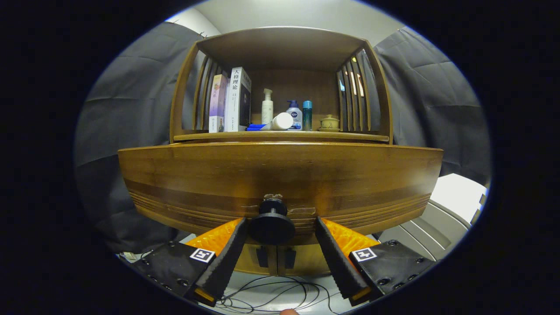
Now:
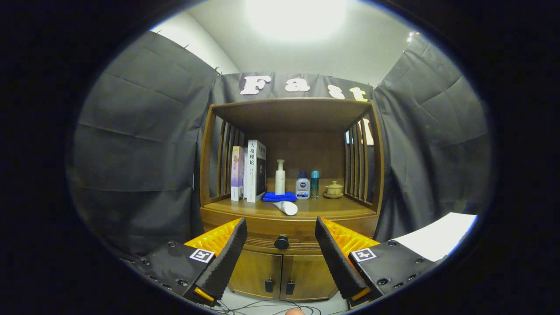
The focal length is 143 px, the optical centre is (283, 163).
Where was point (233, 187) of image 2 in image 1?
[212, 117]
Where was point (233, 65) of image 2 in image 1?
[218, 31]
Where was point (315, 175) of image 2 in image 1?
[307, 105]
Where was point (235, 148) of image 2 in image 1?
[216, 77]
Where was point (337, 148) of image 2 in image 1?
[329, 88]
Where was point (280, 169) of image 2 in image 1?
[267, 99]
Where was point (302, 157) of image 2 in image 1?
[291, 93]
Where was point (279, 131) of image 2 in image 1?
[265, 67]
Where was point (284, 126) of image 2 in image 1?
[271, 61]
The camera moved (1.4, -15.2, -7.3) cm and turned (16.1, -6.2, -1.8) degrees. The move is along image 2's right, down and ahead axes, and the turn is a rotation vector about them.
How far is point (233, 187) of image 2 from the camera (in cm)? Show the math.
Match in image 1: (212, 117)
Lens distortion: too large to triangulate
Depth by eye ≈ 50.5 cm
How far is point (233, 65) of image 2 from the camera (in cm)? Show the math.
Match in image 1: (218, 31)
Lens distortion: too large to triangulate
Depth by eye ≈ 141.9 cm
